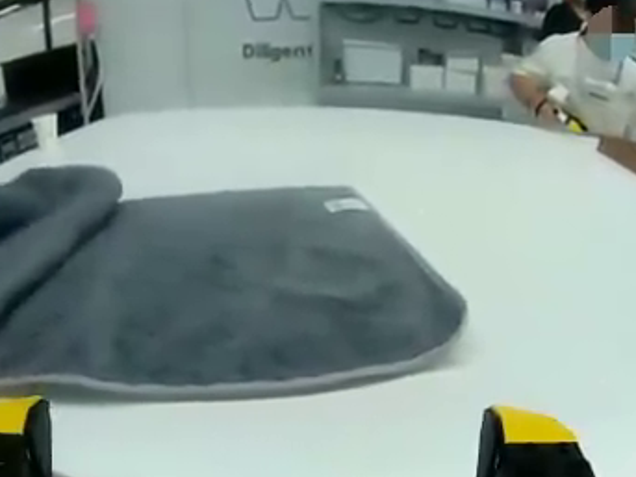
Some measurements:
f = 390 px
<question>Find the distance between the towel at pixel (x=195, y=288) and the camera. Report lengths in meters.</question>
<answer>0.312</answer>
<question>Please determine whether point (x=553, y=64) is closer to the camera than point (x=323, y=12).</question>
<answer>yep</answer>
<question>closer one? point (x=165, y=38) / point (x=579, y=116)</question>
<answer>point (x=579, y=116)</answer>
